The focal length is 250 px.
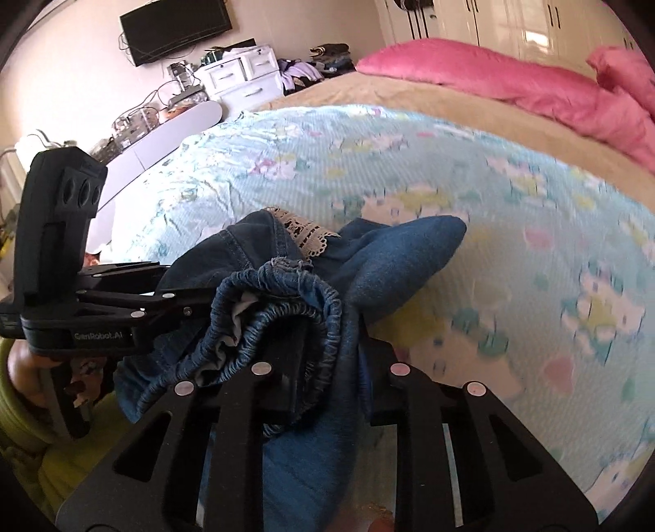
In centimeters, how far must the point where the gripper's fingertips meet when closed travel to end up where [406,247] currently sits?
6.5

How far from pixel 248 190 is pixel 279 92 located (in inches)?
64.54

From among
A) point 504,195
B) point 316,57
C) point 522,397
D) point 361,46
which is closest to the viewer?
point 522,397

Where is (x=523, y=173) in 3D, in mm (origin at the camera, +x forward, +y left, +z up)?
(248, -263, 118)

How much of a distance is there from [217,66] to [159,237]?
1.555m

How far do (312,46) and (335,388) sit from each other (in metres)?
2.721

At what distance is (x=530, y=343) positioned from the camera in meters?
0.125

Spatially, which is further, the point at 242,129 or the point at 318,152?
the point at 242,129

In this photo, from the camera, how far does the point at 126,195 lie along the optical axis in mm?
611

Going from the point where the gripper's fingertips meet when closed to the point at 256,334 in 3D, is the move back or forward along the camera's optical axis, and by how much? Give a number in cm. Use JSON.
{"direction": "back", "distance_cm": 2.3}

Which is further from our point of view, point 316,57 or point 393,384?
point 316,57

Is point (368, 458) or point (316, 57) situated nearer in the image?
point (368, 458)

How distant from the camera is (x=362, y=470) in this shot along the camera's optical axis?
0.341 feet

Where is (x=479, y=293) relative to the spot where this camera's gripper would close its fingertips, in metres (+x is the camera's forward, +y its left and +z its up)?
(0.035, -0.114, 0.012)

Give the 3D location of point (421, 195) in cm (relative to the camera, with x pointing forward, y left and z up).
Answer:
(26.0, -10.4, 7.3)

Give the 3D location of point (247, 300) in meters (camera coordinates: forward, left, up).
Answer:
(0.111, 0.037, -0.018)

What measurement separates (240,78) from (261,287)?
181.3cm

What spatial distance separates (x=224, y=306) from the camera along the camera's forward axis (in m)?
0.106

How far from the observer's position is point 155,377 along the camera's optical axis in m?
0.122

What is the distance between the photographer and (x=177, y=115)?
3.841ft

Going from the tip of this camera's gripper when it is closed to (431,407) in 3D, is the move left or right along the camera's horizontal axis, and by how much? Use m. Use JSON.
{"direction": "right", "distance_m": 0.028}

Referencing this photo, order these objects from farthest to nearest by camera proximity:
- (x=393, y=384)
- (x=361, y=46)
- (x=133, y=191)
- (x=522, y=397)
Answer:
(x=361, y=46) > (x=133, y=191) > (x=522, y=397) > (x=393, y=384)

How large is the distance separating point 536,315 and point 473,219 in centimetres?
11.4

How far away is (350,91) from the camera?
73.7 centimetres

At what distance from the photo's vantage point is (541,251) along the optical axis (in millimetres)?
169

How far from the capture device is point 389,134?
1.296 ft

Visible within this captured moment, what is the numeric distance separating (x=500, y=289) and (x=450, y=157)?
0.735 ft
